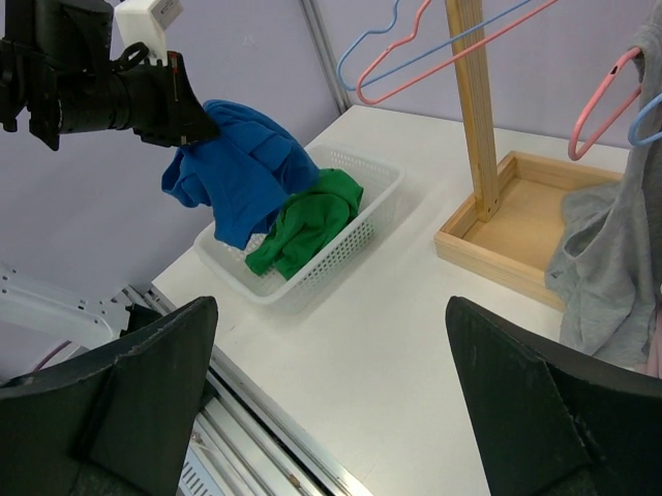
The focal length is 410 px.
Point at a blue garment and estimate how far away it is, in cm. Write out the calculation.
Location: (242, 173)
Edges: (204, 203), (277, 124)
Size in pixels = sqrt((277 - 204)^2 + (203 - 124)^2) = 108 px
Actual size: about 14.9 cm
Depth = focal length * actual size / size in pixels = 410 * 14.9 / 108 = 56.6 cm
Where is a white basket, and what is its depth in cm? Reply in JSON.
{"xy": [291, 295], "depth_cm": 63.0}
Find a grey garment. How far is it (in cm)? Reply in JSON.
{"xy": [605, 266], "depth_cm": 40.6}
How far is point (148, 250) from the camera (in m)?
0.909
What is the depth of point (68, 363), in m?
0.087
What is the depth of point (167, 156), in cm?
85.9
